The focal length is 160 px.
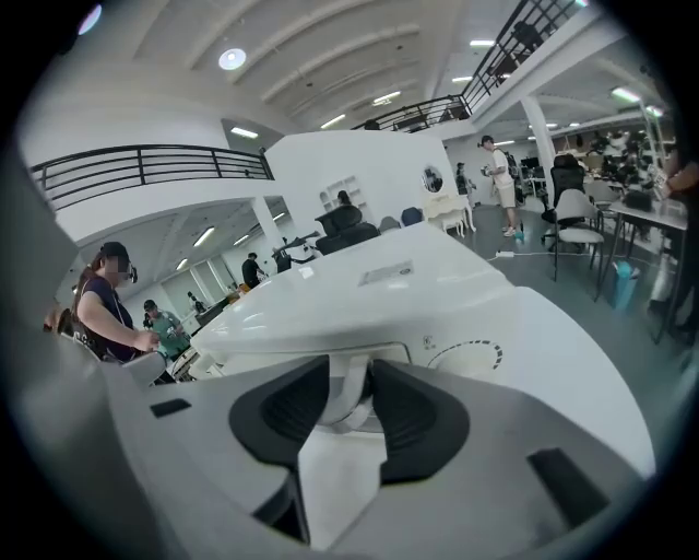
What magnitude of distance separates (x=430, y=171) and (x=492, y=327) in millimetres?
4154

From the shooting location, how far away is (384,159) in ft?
10.156

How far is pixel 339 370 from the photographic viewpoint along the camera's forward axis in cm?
10.9

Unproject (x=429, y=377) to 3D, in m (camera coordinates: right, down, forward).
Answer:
(0.040, 0.051, 0.070)

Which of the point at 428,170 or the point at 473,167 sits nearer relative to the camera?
the point at 428,170

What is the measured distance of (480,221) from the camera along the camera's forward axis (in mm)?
3340

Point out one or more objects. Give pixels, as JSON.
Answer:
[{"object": "door handle", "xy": [347, 397]}]

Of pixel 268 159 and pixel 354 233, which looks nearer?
pixel 354 233

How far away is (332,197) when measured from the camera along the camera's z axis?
3.575m

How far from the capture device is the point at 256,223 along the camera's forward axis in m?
5.551

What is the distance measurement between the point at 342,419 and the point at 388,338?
0.058 m

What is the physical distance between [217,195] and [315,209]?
213.8cm

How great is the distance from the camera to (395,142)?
115.87 inches

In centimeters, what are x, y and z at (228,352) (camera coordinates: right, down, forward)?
(-13.3, 8.5, 14.7)

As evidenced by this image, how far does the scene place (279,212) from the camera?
17.005 ft

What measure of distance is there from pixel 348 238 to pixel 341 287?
96.7 cm

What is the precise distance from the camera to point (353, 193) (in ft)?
11.368
